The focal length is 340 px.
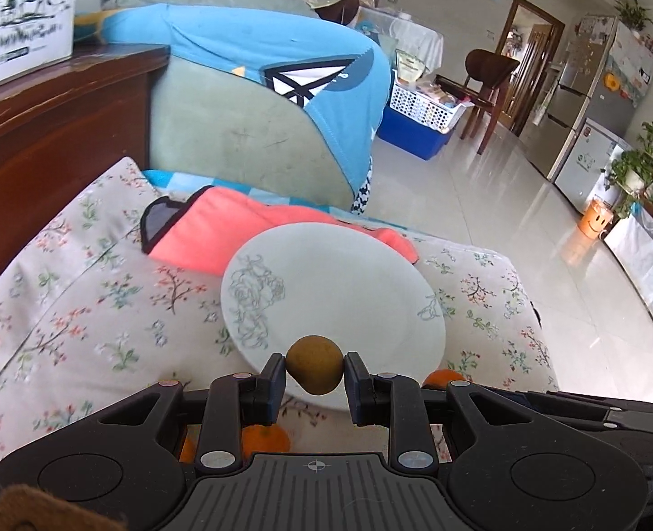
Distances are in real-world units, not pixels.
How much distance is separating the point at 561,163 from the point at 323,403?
3.20 m

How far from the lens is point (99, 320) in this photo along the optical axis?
0.23m

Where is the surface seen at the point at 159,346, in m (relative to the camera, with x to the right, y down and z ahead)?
(-0.128, 0.061, 0.231)

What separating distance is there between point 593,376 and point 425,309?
1.04 metres

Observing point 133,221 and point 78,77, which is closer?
point 78,77

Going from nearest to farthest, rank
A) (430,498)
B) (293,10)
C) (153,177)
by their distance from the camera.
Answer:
(430,498)
(153,177)
(293,10)

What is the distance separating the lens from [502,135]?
11.376 feet

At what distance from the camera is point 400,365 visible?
26.7cm

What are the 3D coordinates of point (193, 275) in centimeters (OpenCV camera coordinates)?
(-12.4, 0.9, 29.6)

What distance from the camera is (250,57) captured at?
0.35m

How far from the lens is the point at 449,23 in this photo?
3.40 metres

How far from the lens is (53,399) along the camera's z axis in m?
0.17

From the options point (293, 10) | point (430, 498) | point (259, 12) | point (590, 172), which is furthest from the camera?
point (590, 172)

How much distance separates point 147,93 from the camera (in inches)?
14.71

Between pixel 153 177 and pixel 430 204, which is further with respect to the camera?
pixel 430 204

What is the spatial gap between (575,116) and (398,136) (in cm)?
192.9

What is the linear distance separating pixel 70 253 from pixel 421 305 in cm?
34.8

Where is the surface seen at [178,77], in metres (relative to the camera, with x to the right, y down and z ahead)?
(-0.196, -0.256, 0.373)

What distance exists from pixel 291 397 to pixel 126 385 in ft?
0.40

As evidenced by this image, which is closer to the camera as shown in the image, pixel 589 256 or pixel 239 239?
pixel 239 239

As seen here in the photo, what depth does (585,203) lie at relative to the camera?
203.1 cm

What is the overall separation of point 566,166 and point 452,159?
139.7 centimetres

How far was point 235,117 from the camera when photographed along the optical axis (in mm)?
404
